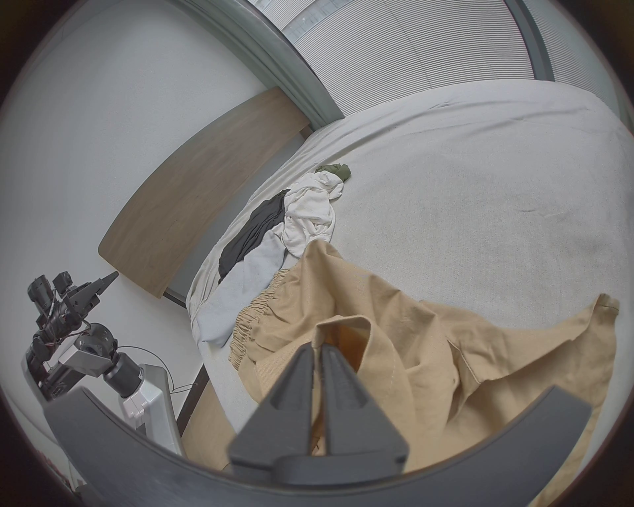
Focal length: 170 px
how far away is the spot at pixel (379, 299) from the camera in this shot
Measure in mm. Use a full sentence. The range from the camera to the spot at pixel (379, 299) is 156 millimetres.
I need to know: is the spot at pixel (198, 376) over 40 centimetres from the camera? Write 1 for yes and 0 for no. 1
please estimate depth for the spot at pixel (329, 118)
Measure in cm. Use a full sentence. The spot at pixel (329, 118) sits 103.3 centimetres from the camera.
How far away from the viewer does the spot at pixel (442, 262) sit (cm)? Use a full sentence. In camera coordinates, the spot at pixel (442, 262) has a depth of 17.5 centimetres.
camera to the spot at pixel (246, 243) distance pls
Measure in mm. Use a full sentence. The z-distance from the camera to the spot at pixel (246, 243) is 456 millimetres.
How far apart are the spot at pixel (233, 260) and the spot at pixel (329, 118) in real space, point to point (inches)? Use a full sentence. The Euclidean distance from the spot at pixel (233, 260) to the spot at pixel (329, 118) measures 47.2 inches.
